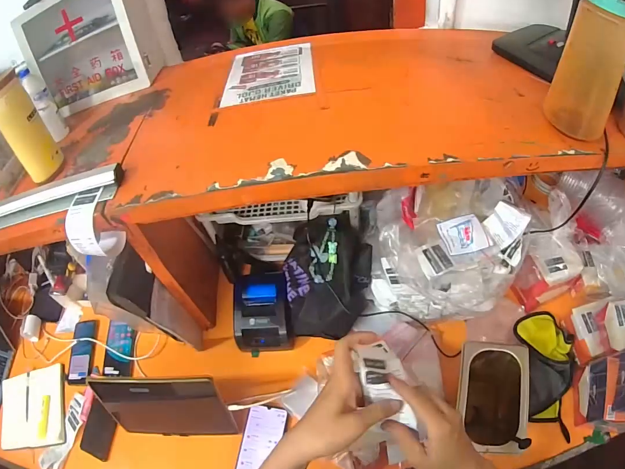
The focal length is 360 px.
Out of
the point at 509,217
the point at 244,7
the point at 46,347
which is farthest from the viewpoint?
the point at 244,7

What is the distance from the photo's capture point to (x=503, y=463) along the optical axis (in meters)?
0.43

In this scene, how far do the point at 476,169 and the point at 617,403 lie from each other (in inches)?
17.97

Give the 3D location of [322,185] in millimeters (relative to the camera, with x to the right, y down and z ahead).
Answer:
(10, -55, 400)

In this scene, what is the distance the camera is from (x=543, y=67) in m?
0.47

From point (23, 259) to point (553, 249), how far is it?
1.52 metres

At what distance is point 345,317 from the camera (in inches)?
25.60

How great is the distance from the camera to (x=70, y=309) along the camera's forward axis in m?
0.83

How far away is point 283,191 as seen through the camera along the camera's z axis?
1.323 ft

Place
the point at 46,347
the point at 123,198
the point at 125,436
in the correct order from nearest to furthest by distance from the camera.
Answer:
the point at 123,198, the point at 125,436, the point at 46,347

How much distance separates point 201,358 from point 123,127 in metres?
0.48

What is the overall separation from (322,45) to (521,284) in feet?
2.03

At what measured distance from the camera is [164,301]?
23.32 inches

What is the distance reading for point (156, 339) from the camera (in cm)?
71.9

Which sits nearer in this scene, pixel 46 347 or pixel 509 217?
pixel 509 217

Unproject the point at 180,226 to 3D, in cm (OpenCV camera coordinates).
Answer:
(-28.0, -1.9, 72.3)

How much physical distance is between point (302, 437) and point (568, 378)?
533 mm

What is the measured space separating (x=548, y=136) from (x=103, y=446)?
0.96 m

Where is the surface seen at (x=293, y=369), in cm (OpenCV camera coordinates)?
(-3.9, 26.0, 65.7)

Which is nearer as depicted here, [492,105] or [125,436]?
[492,105]

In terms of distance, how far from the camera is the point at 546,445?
44.2 cm

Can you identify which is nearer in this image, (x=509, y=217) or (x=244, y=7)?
(x=509, y=217)

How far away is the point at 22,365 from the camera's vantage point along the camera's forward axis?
28.13 inches
